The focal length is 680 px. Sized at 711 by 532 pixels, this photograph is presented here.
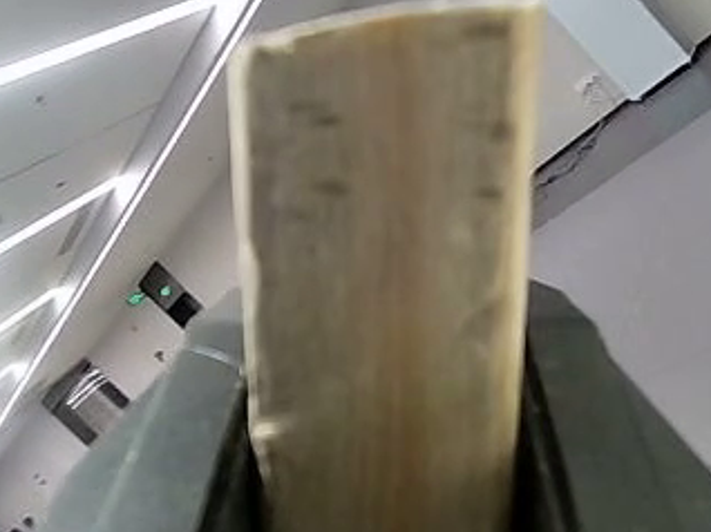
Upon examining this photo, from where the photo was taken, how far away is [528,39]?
0.057m

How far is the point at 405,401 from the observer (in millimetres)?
62

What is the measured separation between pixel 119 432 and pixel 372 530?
25mm

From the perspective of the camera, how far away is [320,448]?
0.064 m

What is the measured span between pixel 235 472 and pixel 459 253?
0.028 metres

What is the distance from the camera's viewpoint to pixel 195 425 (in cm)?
6.4

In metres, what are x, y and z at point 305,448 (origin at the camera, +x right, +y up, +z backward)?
(-0.005, -0.017, -0.064)

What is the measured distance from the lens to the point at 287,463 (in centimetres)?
6.4

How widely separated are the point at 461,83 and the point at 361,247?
0.017 meters

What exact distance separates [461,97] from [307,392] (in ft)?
0.098

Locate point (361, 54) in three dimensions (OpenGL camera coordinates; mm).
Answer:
(1, 18, -57)

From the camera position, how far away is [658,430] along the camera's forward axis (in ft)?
0.201

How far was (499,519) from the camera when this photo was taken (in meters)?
0.064

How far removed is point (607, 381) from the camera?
6.6 centimetres

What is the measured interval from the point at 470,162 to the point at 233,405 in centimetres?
3.2

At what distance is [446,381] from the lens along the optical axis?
61 mm

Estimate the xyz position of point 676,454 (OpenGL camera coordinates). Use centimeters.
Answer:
(2.9, -1.7, -5.9)
